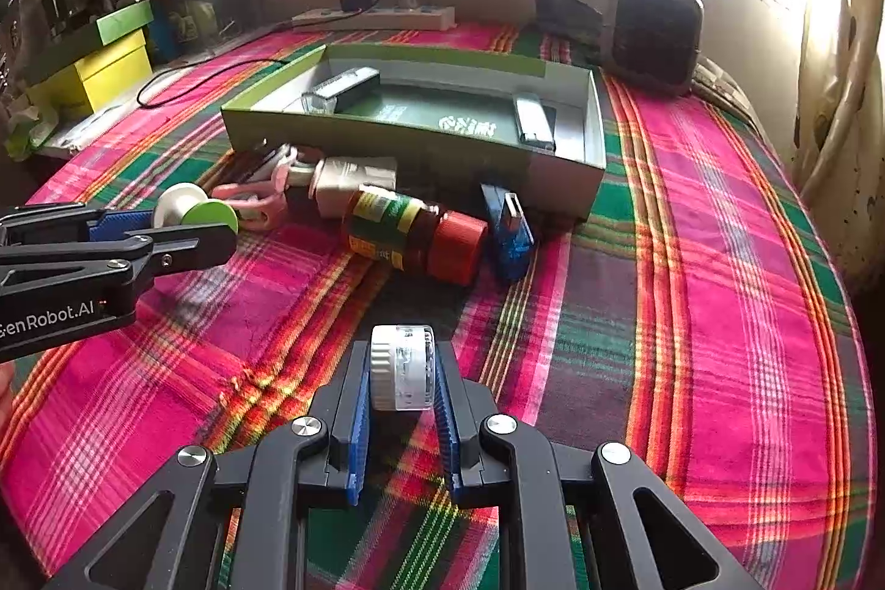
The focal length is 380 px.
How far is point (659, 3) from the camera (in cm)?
25.1
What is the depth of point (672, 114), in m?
0.283
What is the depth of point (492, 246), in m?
0.164
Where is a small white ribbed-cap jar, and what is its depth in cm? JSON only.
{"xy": [402, 368], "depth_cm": 10.3}
